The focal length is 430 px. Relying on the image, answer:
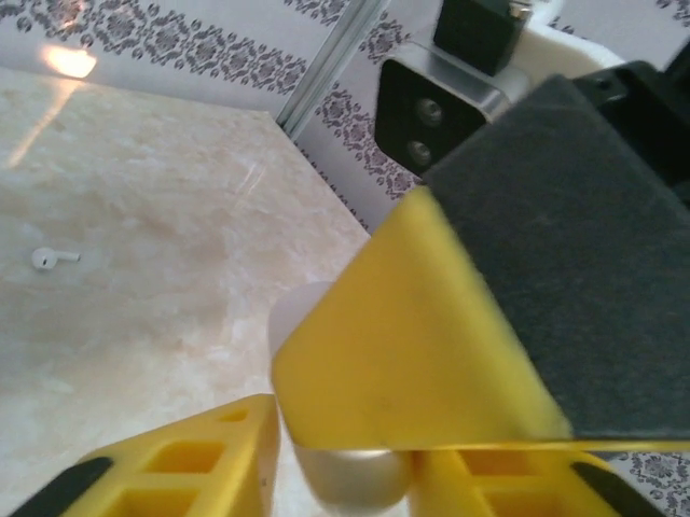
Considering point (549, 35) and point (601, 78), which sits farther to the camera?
point (549, 35)

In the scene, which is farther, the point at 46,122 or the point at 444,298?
the point at 46,122

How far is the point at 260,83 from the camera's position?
681 millimetres

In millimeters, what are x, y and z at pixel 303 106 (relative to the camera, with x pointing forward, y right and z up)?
(759, -62, 280)

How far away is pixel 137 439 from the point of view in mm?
67

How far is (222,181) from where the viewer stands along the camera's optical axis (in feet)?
1.699

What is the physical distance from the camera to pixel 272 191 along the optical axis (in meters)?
0.572

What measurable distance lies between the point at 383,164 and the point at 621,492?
26.97 inches

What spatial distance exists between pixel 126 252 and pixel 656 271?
381mm

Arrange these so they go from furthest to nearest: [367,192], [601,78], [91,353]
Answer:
[367,192] → [91,353] → [601,78]

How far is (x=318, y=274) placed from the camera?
51.0 cm

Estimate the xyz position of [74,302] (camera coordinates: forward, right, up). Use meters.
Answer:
(0.306, -0.191, -0.029)

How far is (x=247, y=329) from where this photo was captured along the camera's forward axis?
38.8 cm

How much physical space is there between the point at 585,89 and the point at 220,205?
45.3 cm

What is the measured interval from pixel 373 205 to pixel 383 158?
7.9 centimetres

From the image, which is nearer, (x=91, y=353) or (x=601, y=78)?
(x=601, y=78)

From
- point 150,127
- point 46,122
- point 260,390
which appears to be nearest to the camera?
point 260,390

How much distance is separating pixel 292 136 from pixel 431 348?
78.4 centimetres

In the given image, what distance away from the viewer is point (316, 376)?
6.3cm

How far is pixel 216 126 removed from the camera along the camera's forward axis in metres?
0.596

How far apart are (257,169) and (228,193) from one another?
0.091 meters

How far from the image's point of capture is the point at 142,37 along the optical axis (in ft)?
1.640

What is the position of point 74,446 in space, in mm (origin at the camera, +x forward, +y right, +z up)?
(247, -155, -109)
